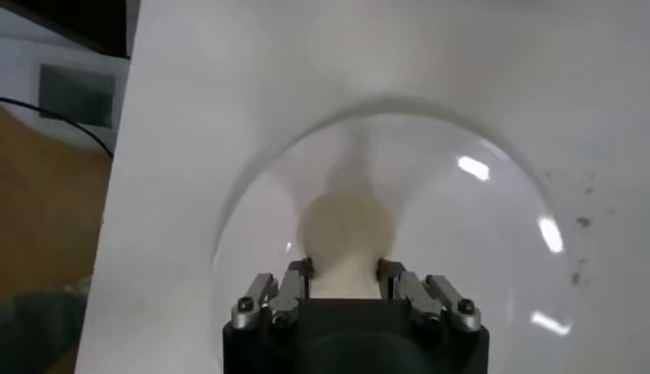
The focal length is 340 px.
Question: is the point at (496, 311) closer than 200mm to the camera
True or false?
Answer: False

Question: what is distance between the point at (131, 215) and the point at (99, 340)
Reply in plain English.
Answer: It comes to 112mm.

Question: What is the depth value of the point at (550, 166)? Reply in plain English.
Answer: That's 324mm.

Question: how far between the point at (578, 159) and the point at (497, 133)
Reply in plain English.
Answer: They're about 86mm apart.

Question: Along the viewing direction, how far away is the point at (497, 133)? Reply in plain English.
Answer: I'd estimate 322mm.

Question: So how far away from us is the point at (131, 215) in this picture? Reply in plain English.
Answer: Maybe 297mm.

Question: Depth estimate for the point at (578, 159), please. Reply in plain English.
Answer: It's about 326mm away.

